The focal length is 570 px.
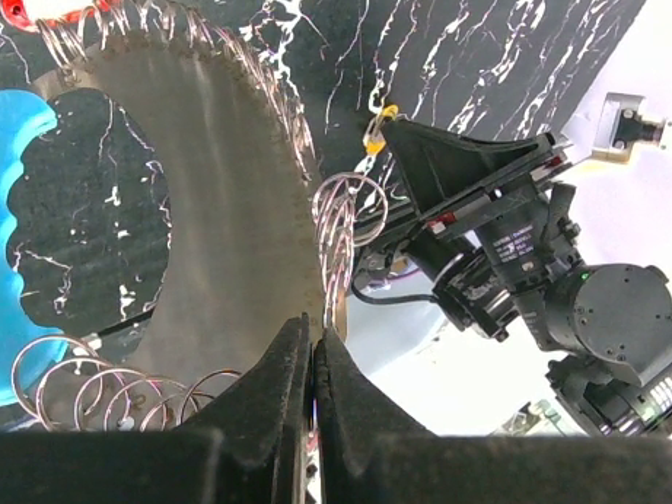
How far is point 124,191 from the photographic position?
12.85 inches

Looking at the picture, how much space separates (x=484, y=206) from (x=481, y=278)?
0.213 meters

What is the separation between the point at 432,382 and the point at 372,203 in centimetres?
81.2

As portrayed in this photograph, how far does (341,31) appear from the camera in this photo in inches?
13.76

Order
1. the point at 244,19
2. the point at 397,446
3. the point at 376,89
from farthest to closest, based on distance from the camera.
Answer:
the point at 376,89 > the point at 244,19 > the point at 397,446

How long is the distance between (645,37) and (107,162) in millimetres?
627

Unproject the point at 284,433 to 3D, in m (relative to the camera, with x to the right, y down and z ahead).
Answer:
(-0.007, 0.025, 0.077)

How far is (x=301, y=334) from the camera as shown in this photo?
12.9 centimetres

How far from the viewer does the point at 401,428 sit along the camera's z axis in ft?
0.261

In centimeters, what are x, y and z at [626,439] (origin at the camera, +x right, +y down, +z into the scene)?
(1.7, 1.1, 3.4)

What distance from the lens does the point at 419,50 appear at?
1.362 feet

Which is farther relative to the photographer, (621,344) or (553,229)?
(553,229)

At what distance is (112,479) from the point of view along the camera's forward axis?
31 mm

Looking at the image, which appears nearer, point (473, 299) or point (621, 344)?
point (621, 344)

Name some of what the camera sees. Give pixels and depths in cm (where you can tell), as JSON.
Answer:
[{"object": "yellow key", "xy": [378, 128], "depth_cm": 45.7}, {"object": "grey crescent plate", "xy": [225, 184]}]

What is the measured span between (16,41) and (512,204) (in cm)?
29.2

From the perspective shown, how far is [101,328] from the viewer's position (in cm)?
41.0

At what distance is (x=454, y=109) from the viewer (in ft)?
1.698
